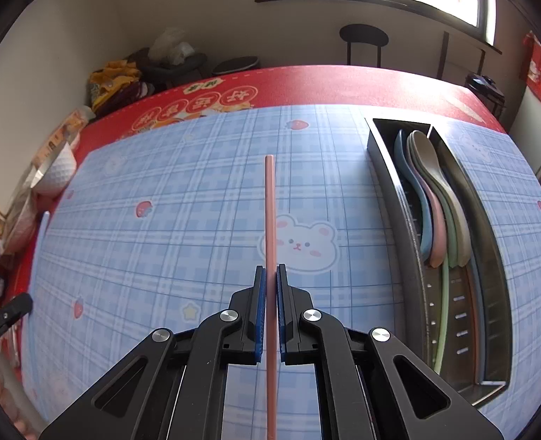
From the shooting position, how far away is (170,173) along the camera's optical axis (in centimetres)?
25.9

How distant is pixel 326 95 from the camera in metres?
0.307

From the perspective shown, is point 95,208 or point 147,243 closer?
point 147,243

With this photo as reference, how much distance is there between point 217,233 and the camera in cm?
19.8

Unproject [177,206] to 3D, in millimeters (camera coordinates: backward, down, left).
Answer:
(-225, -15, 102)

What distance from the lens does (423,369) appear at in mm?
42

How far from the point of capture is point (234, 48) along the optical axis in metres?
0.873

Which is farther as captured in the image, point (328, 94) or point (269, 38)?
point (269, 38)

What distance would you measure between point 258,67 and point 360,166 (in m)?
0.944

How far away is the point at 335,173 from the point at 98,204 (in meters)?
0.337

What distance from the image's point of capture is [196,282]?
17.5 centimetres

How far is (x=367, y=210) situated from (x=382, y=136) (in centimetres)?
9.3

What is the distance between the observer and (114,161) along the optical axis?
0.316 m

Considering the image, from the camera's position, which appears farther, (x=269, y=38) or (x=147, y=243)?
(x=269, y=38)

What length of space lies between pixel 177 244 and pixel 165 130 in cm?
24.0

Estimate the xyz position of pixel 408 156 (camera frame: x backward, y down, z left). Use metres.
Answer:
(-0.183, -0.065, -0.141)

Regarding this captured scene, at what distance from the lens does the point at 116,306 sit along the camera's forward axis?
0.558 ft

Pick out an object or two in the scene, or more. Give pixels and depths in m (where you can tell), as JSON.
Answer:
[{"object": "pink chopstick", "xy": [269, 213]}, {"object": "utensil tray", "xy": [390, 199], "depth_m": 0.169}]
